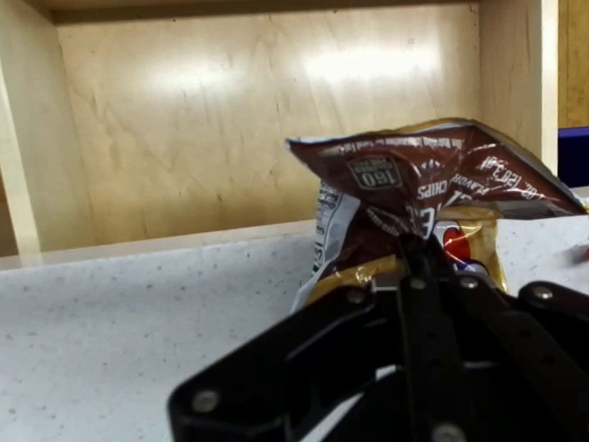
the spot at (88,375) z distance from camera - 242 mm
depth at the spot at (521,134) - 338 mm
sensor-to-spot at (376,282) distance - 154 mm
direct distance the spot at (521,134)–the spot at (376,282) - 253 mm
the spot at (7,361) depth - 236 mm
